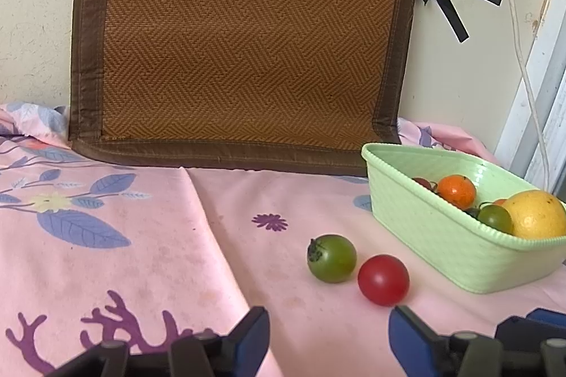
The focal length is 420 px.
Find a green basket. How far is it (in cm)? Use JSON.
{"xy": [483, 258], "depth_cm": 25.7}
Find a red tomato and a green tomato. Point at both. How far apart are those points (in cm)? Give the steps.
Red tomato: pixel (382, 279), depth ≈ 23.2 cm
Green tomato: pixel (329, 256), depth ≈ 23.8 cm
Offset in the image plane ≈ 3.2 cm
Depth offset = 23.8 - 23.2 = 0.6 cm
Distance = sqrt(offset in the image plane^2 + depth offset^2) = sqrt(3.2^2 + 0.6^2) = 3.3 cm
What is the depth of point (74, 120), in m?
0.37
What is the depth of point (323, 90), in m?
0.48
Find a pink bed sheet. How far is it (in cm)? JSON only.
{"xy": [14, 251], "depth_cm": 18.8}
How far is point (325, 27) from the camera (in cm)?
43.8
